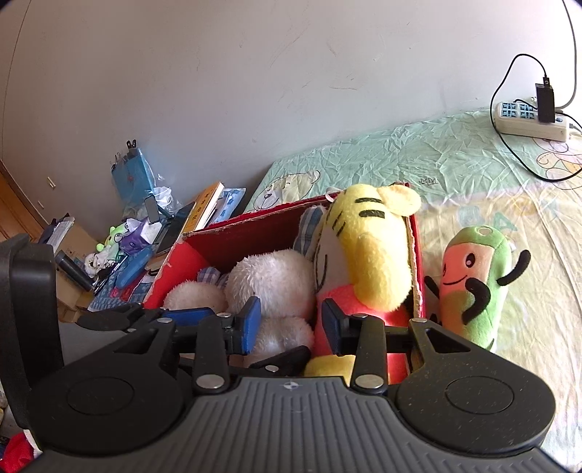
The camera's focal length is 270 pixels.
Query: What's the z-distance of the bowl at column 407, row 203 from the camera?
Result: not visible
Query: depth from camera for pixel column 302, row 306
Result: about 7.6 inches
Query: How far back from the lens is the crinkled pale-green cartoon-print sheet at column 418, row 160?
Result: about 17.6 inches
